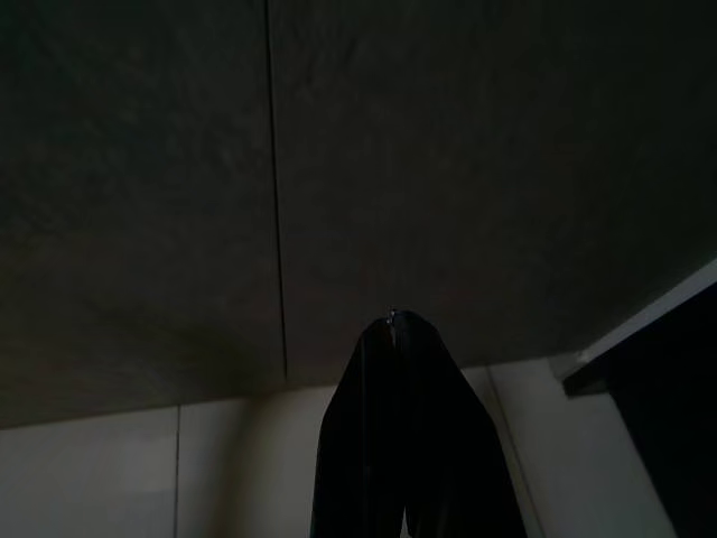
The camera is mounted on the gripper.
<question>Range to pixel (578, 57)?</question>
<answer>around 27.5 centimetres</answer>
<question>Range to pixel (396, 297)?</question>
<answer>around 50.9 centimetres</answer>
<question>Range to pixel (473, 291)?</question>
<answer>around 53.3 centimetres</answer>
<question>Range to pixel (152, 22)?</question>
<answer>around 21.5 centimetres</answer>
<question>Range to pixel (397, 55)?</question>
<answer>around 25.2 centimetres</answer>
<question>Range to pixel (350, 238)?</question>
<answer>around 39.4 centimetres</answer>
